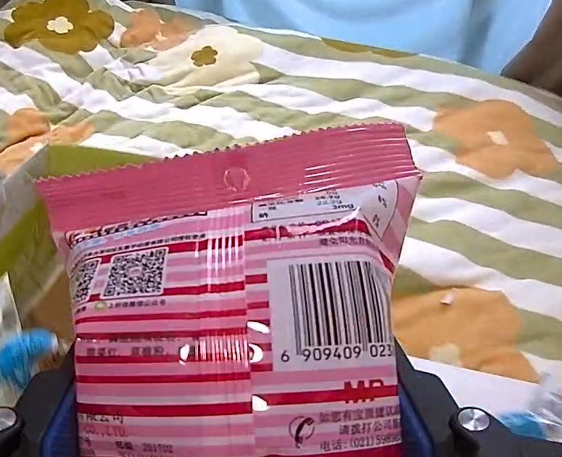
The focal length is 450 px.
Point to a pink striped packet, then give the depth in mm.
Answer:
[232,302], 90 mm

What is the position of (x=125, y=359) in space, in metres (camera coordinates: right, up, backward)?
(-0.032, -0.028, -0.086)

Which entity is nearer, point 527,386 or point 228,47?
point 527,386

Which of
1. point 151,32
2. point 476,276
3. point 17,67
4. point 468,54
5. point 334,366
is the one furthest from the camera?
point 468,54

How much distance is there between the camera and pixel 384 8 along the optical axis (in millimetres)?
1237

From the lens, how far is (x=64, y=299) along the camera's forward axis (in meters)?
0.376

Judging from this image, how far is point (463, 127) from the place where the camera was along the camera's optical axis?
86.6 cm

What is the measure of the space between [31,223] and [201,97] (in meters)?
0.647

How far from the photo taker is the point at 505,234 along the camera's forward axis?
690 mm

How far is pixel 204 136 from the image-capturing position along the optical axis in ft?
2.756

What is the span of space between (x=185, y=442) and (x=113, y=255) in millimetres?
48

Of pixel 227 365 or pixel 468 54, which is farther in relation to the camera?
pixel 468 54

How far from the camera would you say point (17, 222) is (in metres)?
0.336

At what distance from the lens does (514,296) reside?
609 millimetres

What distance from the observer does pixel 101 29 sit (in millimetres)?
1036

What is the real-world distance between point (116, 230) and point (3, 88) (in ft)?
3.214

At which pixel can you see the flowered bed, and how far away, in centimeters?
(485, 172), 78.6 centimeters

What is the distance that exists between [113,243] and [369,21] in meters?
1.383

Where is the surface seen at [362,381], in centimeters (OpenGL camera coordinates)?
(1.7, -3.0, -8.4)
